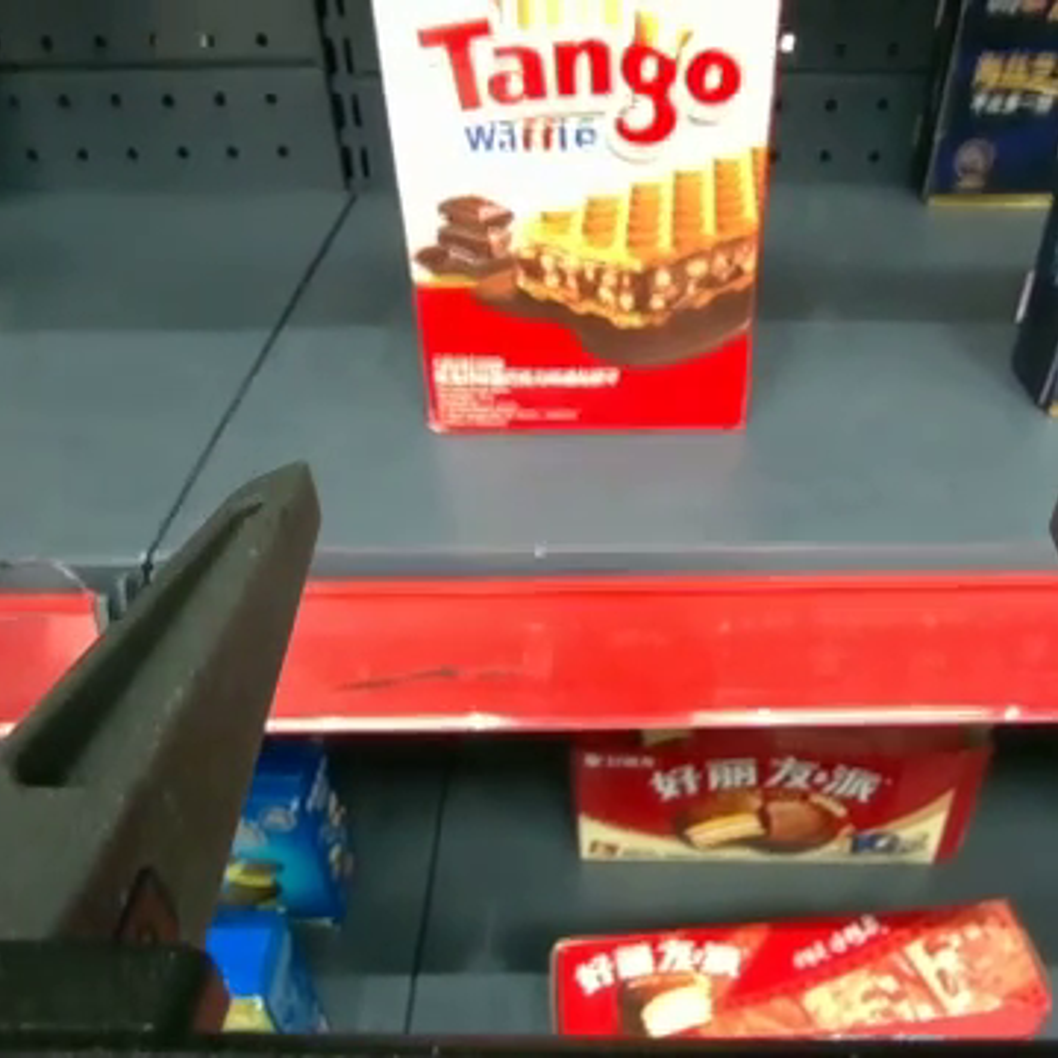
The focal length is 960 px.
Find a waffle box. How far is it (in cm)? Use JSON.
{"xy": [580, 107], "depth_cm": 23.7}
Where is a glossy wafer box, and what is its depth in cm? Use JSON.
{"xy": [933, 974], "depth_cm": 45.6}
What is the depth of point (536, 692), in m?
0.251
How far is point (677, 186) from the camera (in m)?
0.249
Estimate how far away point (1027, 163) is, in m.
0.433
